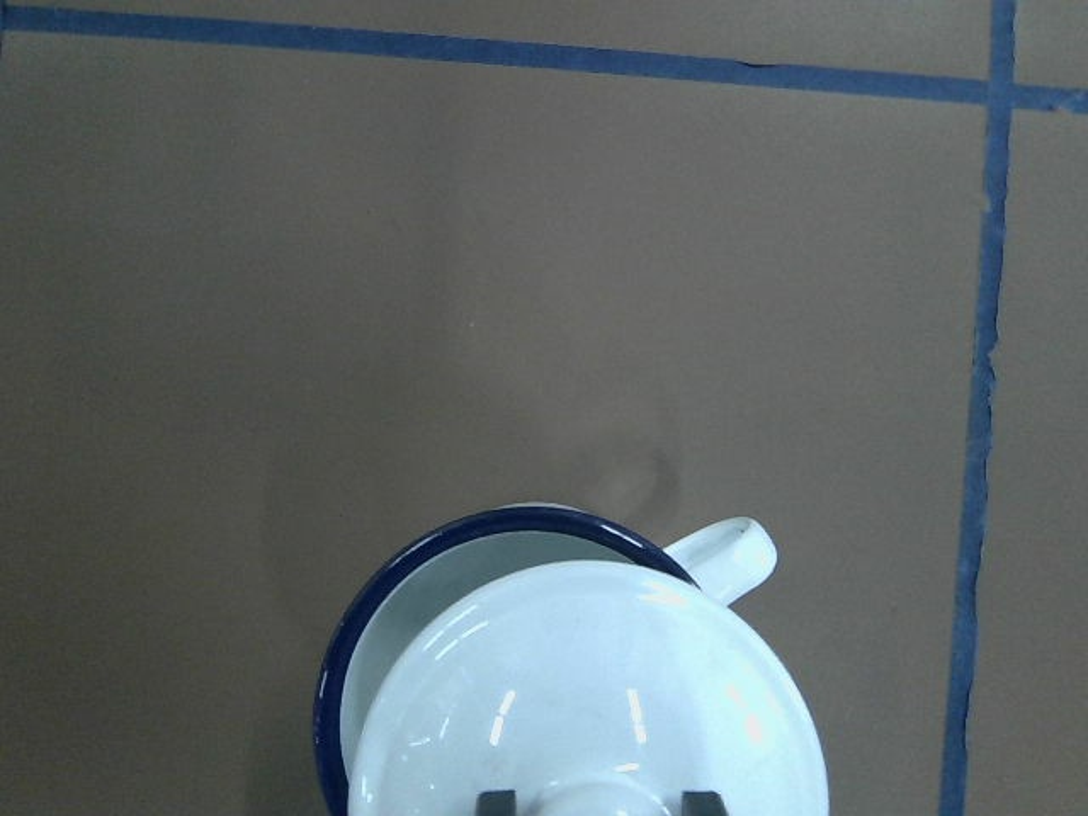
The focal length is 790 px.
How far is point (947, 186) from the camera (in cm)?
30.5
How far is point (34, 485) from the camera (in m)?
0.300
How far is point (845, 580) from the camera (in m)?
0.299
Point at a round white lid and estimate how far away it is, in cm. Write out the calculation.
Location: (580, 699)
Edge pixels: (381, 688), (794, 688)
Span in the image = 794 - 381 = 413 px
Physical span ≈ 8.9 cm
Depth = focal length × physical span / span in the image = 790 × 8.9 / 413 = 17.0 cm
